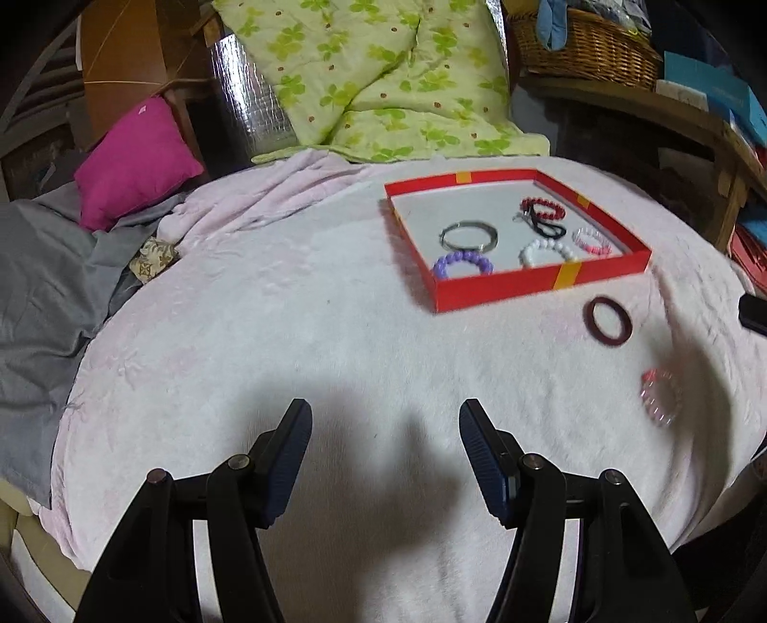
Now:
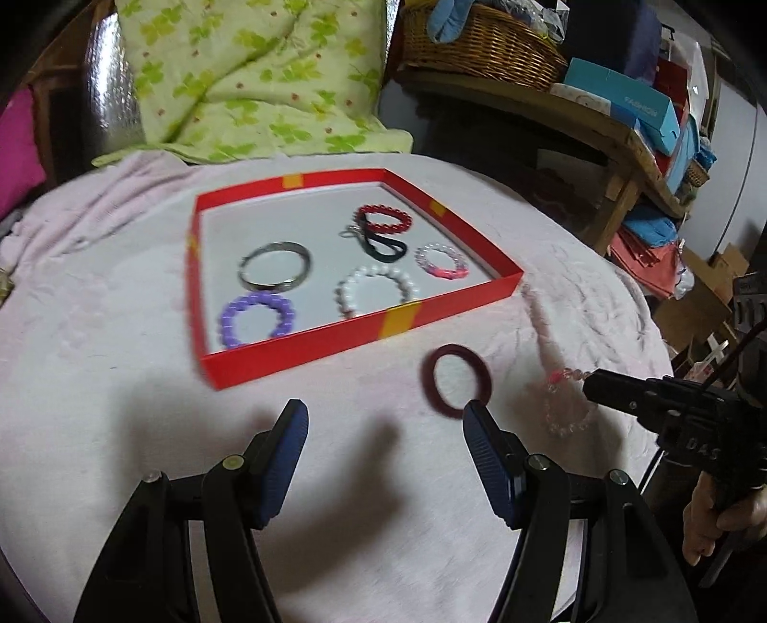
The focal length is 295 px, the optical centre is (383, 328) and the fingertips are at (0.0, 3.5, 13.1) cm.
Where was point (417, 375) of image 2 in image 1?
[581, 314]
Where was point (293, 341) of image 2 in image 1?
[496, 280]
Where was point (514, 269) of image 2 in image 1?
[645, 250]
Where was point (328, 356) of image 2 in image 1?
[518, 296]
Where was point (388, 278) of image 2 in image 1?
[554, 251]
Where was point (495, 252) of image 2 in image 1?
[631, 238]
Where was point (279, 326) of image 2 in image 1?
[481, 275]
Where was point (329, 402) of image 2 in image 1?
[521, 324]
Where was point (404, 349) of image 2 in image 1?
[570, 297]
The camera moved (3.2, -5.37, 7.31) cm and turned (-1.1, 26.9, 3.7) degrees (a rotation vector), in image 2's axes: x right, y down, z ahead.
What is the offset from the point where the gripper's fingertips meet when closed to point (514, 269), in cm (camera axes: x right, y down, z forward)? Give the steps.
Same point in image 1: (645, 250)
Lens distortion: too large to triangulate
Depth: about 25.3 cm
Right of the camera: about 12.3 cm
Down from the camera: about -5.6 cm
Offset = (right, down, depth) - fingertips = (12.3, -5.6, 25.3) - (0.0, 3.5, 13.1) = (12.3, -9.1, 12.2) cm
Between the fingers? no
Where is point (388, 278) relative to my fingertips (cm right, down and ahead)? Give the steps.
Same point in image 1: (554, 251)
Lens distortion: too large to triangulate
Depth: about 24.4 cm
Right of the camera = (x - centre x) * depth / focal length = (388 - 383) * 24.4 / 295 = 0.4 cm
Down from the camera = (y - centre y) * depth / focal length = (278 - 328) * 24.4 / 295 = -4.1 cm
Offset = (right, down, depth) - fingertips = (0.4, -4.1, 24.4) - (0.0, 3.5, 13.1) = (0.4, -7.6, 11.3) cm
Between the fingers? no
